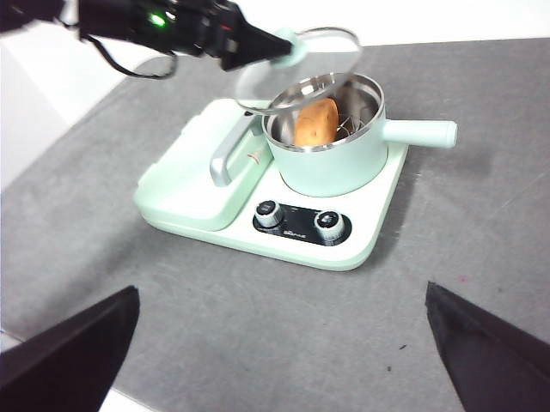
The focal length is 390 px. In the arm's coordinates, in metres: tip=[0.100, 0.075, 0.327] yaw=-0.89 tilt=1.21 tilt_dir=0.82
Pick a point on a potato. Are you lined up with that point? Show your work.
Potato: at (316, 121)
Going straight down, the gripper lands: below the image
Gap right in the image ≈ -0.011 m
Gap up in the image ≈ 0.359 m
Image right, in the arm's axes = (cos(yaw), sin(yaw)) = (cos(-0.89), sin(-0.89)) = (0.629, -0.777)
Image up, in the arm's axes = (-sin(yaw), cos(yaw)) = (0.777, 0.629)
Move = gap right · image right + gap up · image up = -0.011 · (0.629, -0.777) + 0.359 · (0.777, 0.629) = (0.272, 0.234) m
New position = tip + move = (0.100, 0.075) + (0.272, 0.234) = (0.372, 0.309) m
Distance to move = √(0.272² + 0.234²) = 0.359 m
Lined up (within 0.02 m)? 0.359 ≥ 0.02, so no
